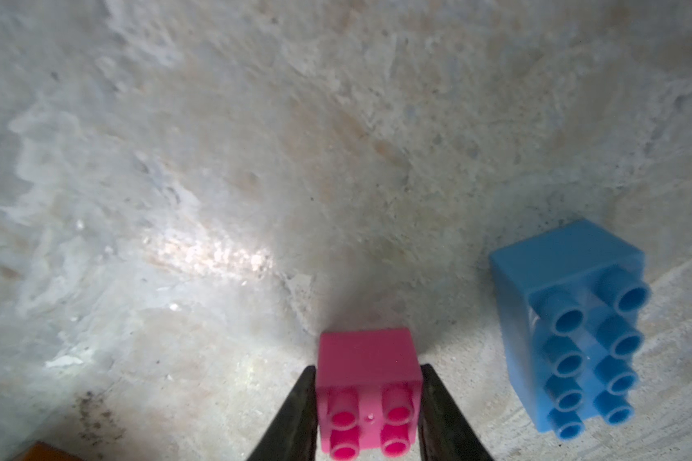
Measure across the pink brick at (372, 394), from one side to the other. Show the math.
Real span ≈ 3.1 cm
Opposite edges: (317, 398), (420, 392)
Apparent span = √((420 - 317)² + (398 - 392)²) = 103 px
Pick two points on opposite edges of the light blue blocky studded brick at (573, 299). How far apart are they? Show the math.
Real span ≈ 6.3 cm
Opposite edges: (562, 227), (593, 416)
Apparent span = √((593 - 562)² + (416 - 227)²) = 192 px
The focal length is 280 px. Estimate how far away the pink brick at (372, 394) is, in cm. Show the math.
Depth = focal length × real span / apparent span = 280 × 3.1 / 103 = 8.4 cm
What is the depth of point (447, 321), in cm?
9.7
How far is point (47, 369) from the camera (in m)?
0.09
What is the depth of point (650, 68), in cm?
7.4
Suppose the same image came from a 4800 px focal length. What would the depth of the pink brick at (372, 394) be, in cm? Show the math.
Depth = focal length × real span / apparent span = 4800 × 3.1 / 103 = 144.5 cm
